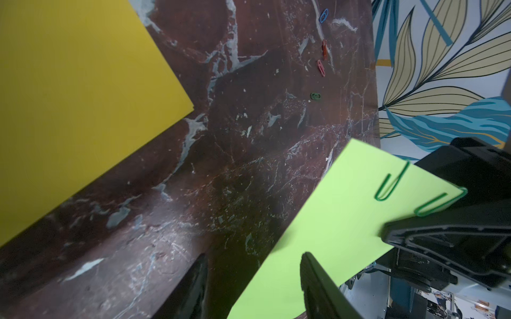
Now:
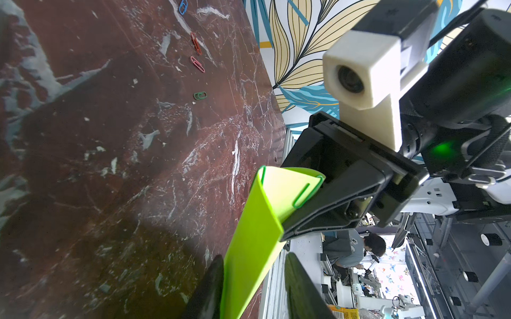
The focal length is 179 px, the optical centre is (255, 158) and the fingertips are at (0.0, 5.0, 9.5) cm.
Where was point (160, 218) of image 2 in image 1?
[262, 187]
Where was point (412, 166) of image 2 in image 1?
out of view
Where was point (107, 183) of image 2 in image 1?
[242, 142]
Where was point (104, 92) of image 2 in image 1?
[258, 74]
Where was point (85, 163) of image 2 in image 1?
[235, 122]
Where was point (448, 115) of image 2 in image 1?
out of view
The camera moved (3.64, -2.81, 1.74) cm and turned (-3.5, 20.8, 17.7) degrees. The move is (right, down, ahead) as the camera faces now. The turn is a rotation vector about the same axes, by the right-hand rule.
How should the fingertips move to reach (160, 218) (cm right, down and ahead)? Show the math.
Same point in image 1: (262, 187)
Lens distortion: small
Without the rotation = (262, 187) rotated by (3.5, -20.8, -17.7) degrees = (204, 184)
Shift in x = 204 - 160 = 44 px
Pixels from centre = 204 - 255 = -51 px
Depth = (focal length × move right - pixels from centre × move ahead) / shift = (179 × 3.64 - (-51) × 1.74) / 44 = (651.56 - (-88.74)) / 44 = 740.3 / 44 = 16.8 cm
Right of the camera ≈ -8.9 cm
Down from the camera ≈ 5.2 cm
From the fingertips = (right, down, depth) - fingertips = (-8.9, 5.2, 16.8) - (0.0, 5.0, 9.5) = (-8.9, 0.2, 7.3) cm
Is that point where the fingertips would close? no
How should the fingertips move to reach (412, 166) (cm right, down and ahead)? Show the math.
Same point in image 1: out of view, so can't triangulate
Depth ≈ 12.6 cm
Right of the camera = (x - centre x) × depth / focal length = (412 - 255) × 12.6 / 179 = 11.1 cm
Down from the camera = (y - centre y) × depth / focal length = (166 - 158) × 12.6 / 179 = 0.6 cm
From the fingertips = (right, down, depth) - fingertips = (11.1, 0.6, 12.6) - (0.0, 5.0, 9.5) = (11.1, -4.4, 3.1) cm
Is that point where the fingertips would close? no
